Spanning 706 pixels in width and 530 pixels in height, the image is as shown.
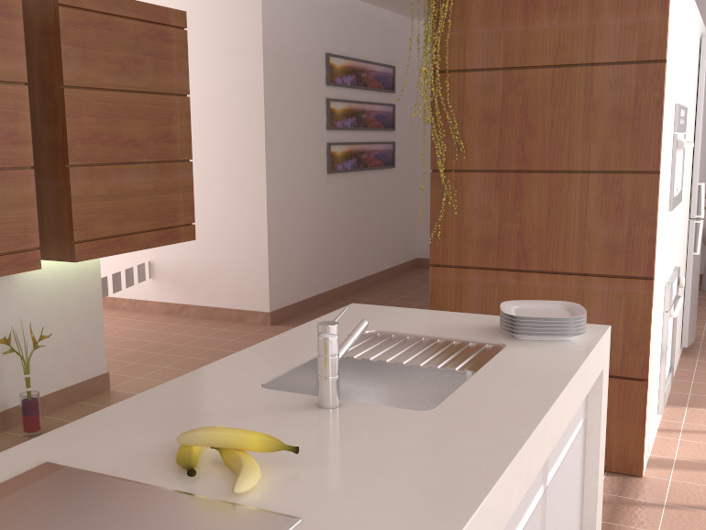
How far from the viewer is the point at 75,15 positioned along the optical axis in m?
3.56

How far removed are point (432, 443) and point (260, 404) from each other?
0.39 metres

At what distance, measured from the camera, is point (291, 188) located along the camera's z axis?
6089 millimetres

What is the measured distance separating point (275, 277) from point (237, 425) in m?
4.44

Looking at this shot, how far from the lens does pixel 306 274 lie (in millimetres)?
6387

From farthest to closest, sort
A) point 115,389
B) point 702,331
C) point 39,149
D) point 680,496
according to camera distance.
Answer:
point 702,331 > point 115,389 > point 39,149 > point 680,496

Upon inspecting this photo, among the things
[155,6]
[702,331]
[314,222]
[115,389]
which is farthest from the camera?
[314,222]

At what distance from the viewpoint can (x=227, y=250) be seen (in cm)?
599

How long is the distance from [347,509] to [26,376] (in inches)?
114

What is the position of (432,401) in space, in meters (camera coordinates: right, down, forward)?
(0.19, 0.33, 1.96)

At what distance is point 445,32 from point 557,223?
2.92 feet

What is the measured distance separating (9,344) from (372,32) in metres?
4.69

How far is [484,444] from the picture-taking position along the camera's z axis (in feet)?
4.70

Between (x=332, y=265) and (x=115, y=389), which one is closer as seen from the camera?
(x=115, y=389)

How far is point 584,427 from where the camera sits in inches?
89.1

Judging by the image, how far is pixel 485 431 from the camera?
4.91 ft

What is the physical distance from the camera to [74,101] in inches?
141

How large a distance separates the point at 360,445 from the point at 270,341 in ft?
2.59

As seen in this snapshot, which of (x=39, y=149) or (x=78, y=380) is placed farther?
(x=78, y=380)

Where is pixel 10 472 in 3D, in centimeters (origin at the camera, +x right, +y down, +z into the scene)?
(-56, 34, 132)

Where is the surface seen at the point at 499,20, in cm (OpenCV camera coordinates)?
(57, -96, 321)

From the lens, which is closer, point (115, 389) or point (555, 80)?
point (555, 80)

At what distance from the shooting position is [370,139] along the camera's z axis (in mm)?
7339
